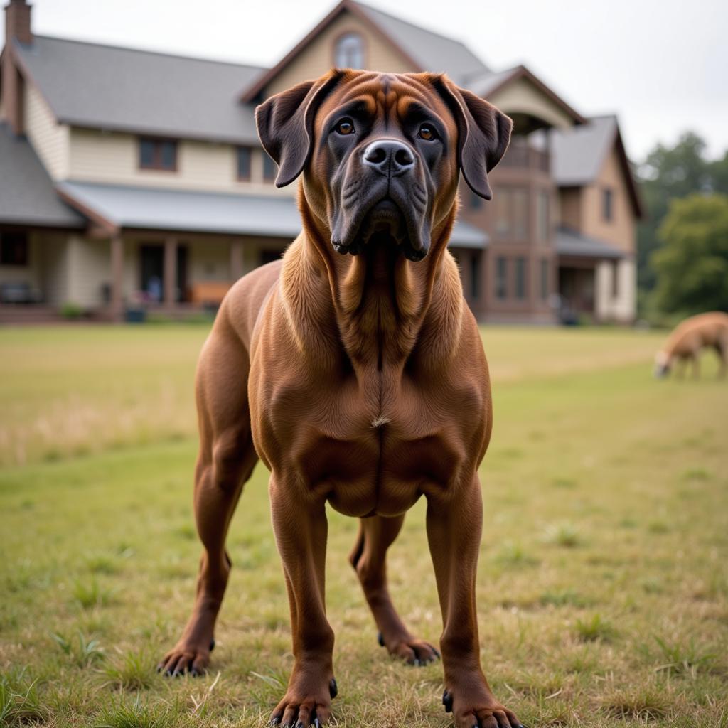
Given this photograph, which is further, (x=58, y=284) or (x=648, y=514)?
(x=58, y=284)

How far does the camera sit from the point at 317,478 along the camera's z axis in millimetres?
2816

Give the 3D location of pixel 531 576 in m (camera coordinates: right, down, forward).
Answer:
(0.96, 1.22, 4.88)

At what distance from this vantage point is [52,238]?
1112 inches

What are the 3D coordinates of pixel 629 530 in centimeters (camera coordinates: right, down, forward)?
(186, 117, 596)

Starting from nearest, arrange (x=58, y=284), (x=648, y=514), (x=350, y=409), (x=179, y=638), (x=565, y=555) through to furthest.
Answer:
(x=350, y=409)
(x=179, y=638)
(x=565, y=555)
(x=648, y=514)
(x=58, y=284)

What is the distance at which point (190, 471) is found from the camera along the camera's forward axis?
8172 mm

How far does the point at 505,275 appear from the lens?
32281 mm

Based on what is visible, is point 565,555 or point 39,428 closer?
point 565,555

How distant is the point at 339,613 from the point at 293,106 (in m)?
2.51

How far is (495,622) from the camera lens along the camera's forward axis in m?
4.04

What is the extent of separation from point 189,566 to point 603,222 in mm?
36839

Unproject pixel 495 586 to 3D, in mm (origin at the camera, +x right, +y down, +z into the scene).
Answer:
(718, 1220, 4660)

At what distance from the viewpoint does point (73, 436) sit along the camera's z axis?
355 inches

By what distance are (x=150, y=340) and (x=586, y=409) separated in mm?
8276

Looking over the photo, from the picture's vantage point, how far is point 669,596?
4465 millimetres

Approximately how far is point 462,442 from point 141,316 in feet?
72.7

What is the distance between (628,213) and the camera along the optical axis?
134 ft

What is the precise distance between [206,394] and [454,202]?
137cm

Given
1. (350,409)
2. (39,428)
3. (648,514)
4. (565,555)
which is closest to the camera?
(350,409)

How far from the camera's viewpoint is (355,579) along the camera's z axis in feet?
16.2

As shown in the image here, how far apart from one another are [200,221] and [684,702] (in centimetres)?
2460

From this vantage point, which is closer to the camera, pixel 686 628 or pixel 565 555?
pixel 686 628
